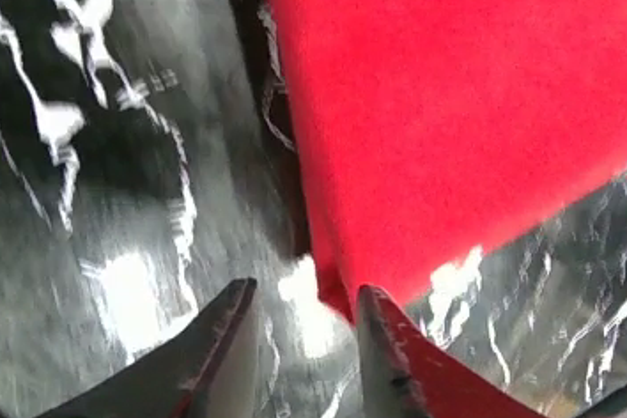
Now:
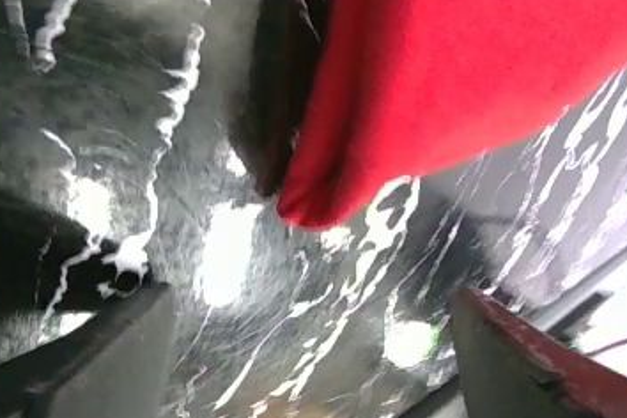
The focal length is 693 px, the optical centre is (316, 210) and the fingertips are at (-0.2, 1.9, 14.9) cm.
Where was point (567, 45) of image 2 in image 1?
[581, 115]
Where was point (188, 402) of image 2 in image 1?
out of view
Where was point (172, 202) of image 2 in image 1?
[207, 289]
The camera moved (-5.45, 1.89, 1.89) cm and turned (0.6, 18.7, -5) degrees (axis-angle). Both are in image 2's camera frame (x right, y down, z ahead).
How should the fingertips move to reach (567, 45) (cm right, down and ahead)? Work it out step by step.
Same point in image 1: (581, 115)
Lens distortion: small
Without the rotation = (581, 115) rotated by (-0.6, -18.7, 5) degrees = (349, 141)
Disparity in x = 349 - 567 = -218 px
Pixels from centre = 349 - 316 = 33 px
Depth = (focal length · move right - pixels from centre · move ahead) / disparity = (693 · (-5.45) - 33 · 1.89) / (-218) = (-3776.85 - 62.37) / (-218) = -3839.22 / (-218) = 17.6 cm
Right of the camera = (x - centre x) · depth / focal length = (567 - 316) · 17.6 / 693 = 6.4 cm
Down from the camera = (y - centre y) · depth / focal length = (45 - 210) · 17.6 / 693 = -4.2 cm
From the fingertips = (right, down, depth) - fingertips = (6.4, -4.2, 17.6) - (-0.2, 1.9, 14.9) = (6.6, -6.1, 2.7) cm
Between the fingers? no
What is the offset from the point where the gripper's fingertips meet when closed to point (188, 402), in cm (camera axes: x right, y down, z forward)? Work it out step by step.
Same point in image 1: out of view, so can't triangulate
Depth by eye ≈ 19.3 cm
Right of the camera = (x - centre x) · depth / focal length = (188 - 316) · 19.3 / 693 = -3.6 cm
Down from the camera = (y - centre y) · depth / focal length = (402 - 210) · 19.3 / 693 = 5.3 cm
From the fingertips = (right, down, depth) - fingertips = (-3.6, 5.3, 19.3) - (-0.2, 1.9, 14.9) = (-3.4, 3.4, 4.4) cm
Between the fingers? no
